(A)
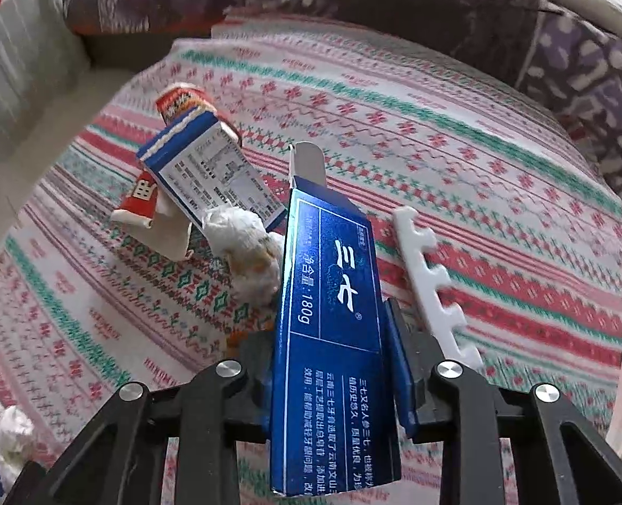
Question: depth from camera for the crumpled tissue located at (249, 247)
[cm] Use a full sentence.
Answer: In this image, the depth of the crumpled tissue located at (249, 247) is roughly 18.7 cm.

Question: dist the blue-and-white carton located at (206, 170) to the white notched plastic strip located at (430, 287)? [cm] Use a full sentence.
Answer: The Euclidean distance from the blue-and-white carton located at (206, 170) to the white notched plastic strip located at (430, 287) measures 16.1 cm.

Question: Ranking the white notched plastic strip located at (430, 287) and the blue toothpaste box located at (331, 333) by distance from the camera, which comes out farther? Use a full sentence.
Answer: Of the pair the white notched plastic strip located at (430, 287) and the blue toothpaste box located at (331, 333), the one farther out is the white notched plastic strip.

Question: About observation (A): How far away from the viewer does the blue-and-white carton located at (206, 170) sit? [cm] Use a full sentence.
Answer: Along the camera's viewing axis, the blue-and-white carton located at (206, 170) is 20.3 cm out.

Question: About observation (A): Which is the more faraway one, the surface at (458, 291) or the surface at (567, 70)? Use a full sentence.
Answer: Of the two, the surface at (458, 291) and the surface at (567, 70), the farther is the surface at (567, 70).

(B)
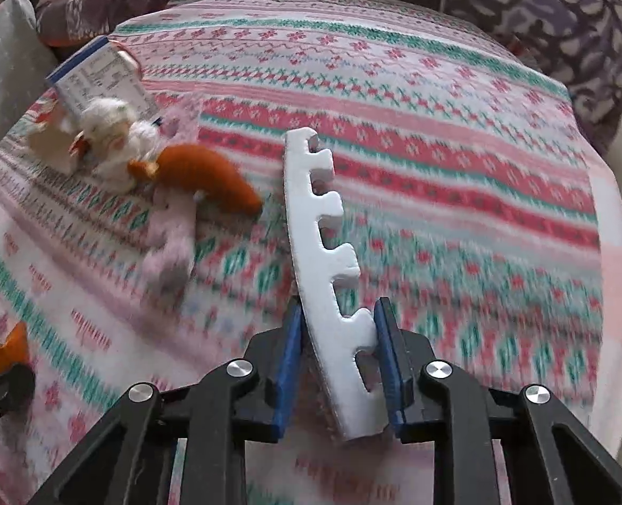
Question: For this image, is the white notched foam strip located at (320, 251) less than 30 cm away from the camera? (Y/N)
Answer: Y.

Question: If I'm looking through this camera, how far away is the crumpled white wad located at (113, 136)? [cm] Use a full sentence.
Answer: From where the picture was taken, the crumpled white wad located at (113, 136) is about 16.1 cm away.

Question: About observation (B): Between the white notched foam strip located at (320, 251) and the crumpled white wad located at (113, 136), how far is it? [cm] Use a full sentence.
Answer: The vector from the crumpled white wad located at (113, 136) to the white notched foam strip located at (320, 251) has a length of 14.5 cm.

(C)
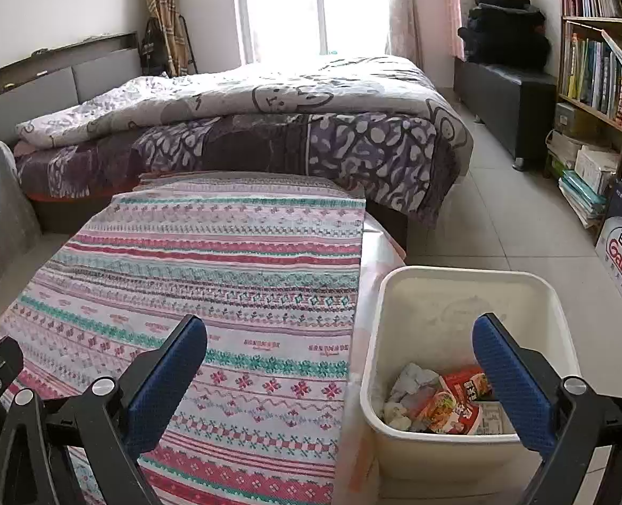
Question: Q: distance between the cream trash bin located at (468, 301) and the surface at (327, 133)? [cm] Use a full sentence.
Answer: From the cream trash bin located at (468, 301) to the surface at (327, 133) it is 45.3 cm.

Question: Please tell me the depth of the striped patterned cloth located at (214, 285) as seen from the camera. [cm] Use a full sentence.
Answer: Along the camera's viewing axis, the striped patterned cloth located at (214, 285) is 41.7 cm out.

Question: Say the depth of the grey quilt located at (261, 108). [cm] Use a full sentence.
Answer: Measured from the camera, the grey quilt located at (261, 108) is 75.2 cm away.

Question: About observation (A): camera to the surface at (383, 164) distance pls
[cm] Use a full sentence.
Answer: The distance between the lens and the surface at (383, 164) is 24.7 cm.

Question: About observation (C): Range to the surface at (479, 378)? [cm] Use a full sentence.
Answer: The surface at (479, 378) appears at a camera distance of 42.7 cm.

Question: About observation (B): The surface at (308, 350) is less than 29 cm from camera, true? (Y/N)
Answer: Y.

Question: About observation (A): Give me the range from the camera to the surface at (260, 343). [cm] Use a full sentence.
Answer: The z-distance from the camera to the surface at (260, 343) is 9.4 cm.

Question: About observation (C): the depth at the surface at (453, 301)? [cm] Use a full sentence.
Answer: The estimated depth of the surface at (453, 301) from the camera is 40.2 cm.

